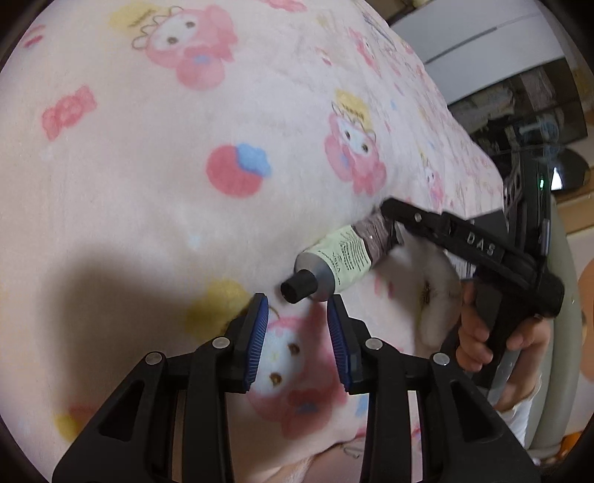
Of point (201, 192) and the tube seen at (336, 266), which one is farther from the camera?
Answer:
The tube seen at (336, 266).
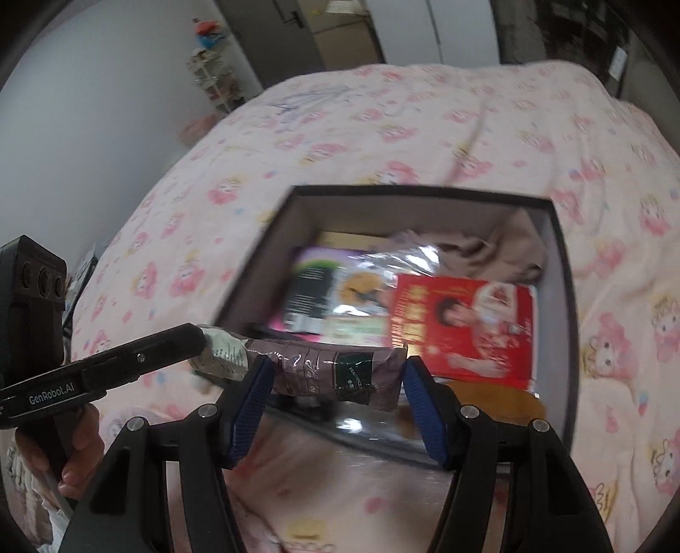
Of the red packet seen at (463, 327) and the black-and-purple package seen at (314, 289), which one is farther from the camera?
Answer:
The black-and-purple package.
